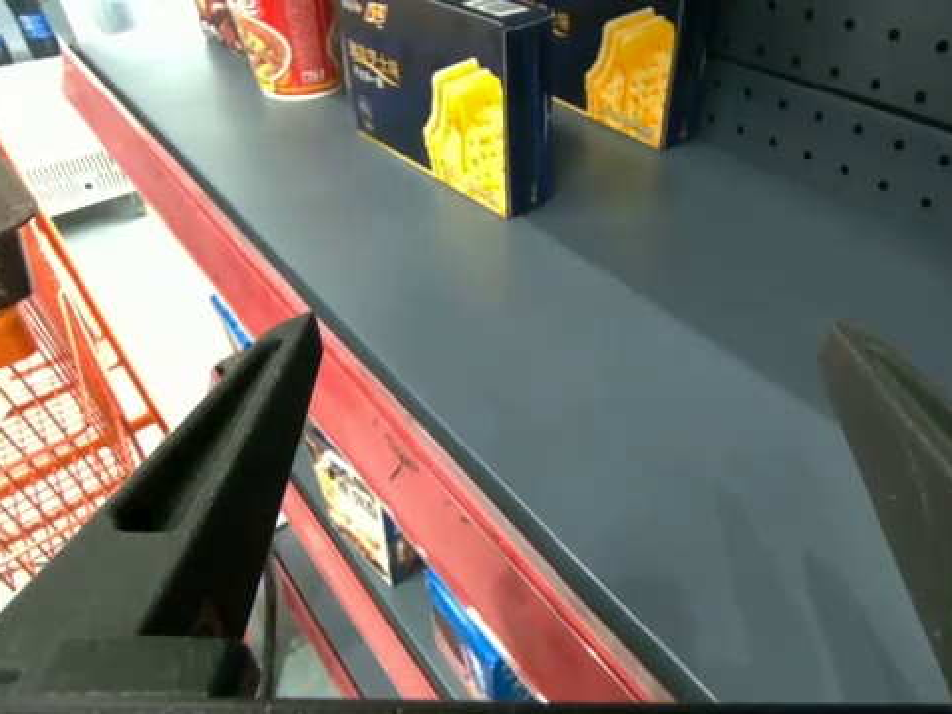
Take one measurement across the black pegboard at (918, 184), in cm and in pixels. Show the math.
Physical size ≈ 5.2 cm
Edge pixels: (906, 222), (936, 129)
Apparent size = √((936 − 906)² + (222 − 129)²) = 98 px
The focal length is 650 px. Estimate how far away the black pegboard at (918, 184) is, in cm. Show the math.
Depth = focal length × physical size / apparent size = 650 × 5.2 / 98 = 34.5 cm
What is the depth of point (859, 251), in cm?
37.8
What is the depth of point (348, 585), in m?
0.647
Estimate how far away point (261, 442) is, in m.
0.094
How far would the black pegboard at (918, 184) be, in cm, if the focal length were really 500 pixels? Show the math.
Depth = focal length × physical size / apparent size = 500 × 5.2 / 98 = 26.5 cm
